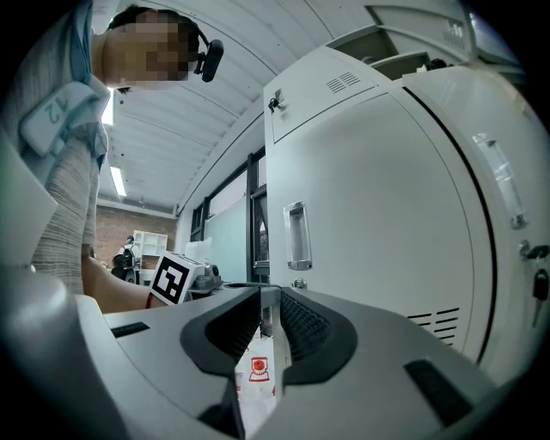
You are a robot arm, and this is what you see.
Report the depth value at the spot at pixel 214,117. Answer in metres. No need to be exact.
1.3 m
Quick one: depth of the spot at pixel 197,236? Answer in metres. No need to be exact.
2.8 m
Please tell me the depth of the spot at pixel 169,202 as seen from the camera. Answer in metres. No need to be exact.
3.1 m
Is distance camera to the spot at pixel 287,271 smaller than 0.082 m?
no
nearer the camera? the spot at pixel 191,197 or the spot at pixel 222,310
the spot at pixel 222,310
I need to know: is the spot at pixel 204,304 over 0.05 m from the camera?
yes
